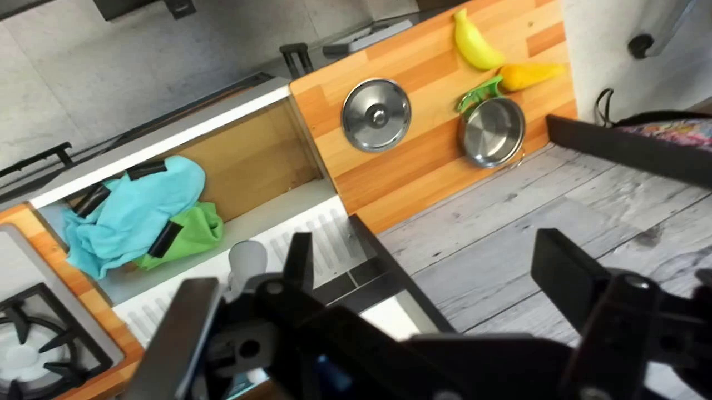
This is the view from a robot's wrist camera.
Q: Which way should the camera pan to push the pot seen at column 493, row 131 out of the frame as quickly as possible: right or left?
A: left
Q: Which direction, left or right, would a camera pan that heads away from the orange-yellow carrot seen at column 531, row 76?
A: left
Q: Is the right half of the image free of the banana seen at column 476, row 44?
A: no
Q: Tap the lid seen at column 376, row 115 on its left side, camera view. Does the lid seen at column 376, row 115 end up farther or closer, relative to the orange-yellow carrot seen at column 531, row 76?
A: closer
